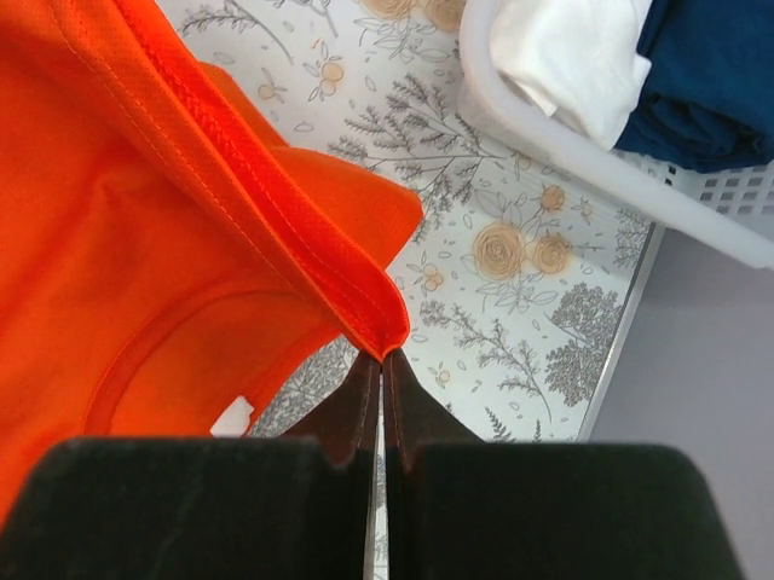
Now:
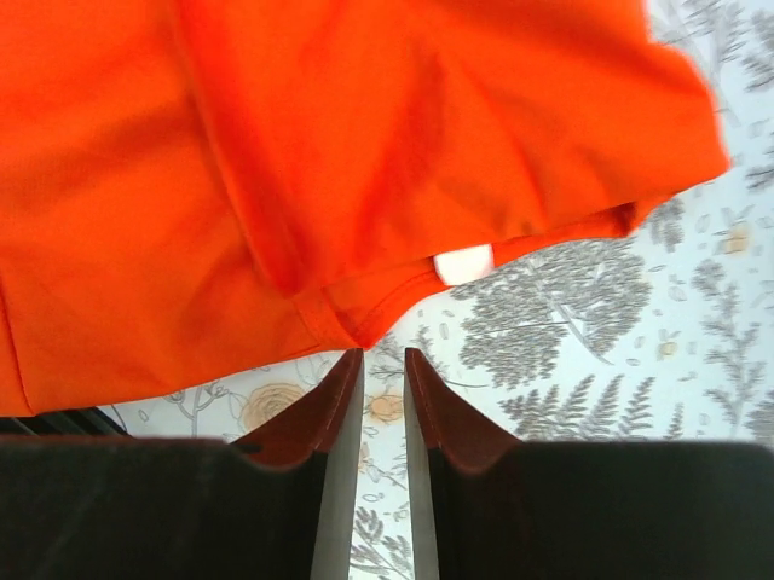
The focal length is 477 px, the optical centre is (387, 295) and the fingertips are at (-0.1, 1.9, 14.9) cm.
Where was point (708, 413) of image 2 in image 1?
[513, 400]
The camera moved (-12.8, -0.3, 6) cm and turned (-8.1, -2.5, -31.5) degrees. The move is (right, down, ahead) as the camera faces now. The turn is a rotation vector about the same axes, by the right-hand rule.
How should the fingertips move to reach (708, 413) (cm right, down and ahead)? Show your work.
Match in image 1: (513, 400)
Lens distortion: small
Without the rotation = (513, 400) rotated by (8.1, 2.5, 31.5) degrees = (476, 389)
Parallax in x = 476 − 708 = -232 px
Pixels from centre = 476 − 387 = 89 px
Depth = (focal length × move right − pixels from centre × move ahead) / parallax = (477 × (-12.8) − 89 × 6) / (-232) = (-6105.6 − 534) / (-232) = -6639.6 / (-232) = 28.6 cm
Right of the camera ≈ 19.5 cm
Down from the camera ≈ 7.2 cm
From the fingertips = (right, down, depth) − fingertips = (19.5, 7.2, 28.6) − (-0.1, 1.9, 14.9) = (19.6, 5.3, 13.7) cm
If I closed now, would that point be between the fingertips? no
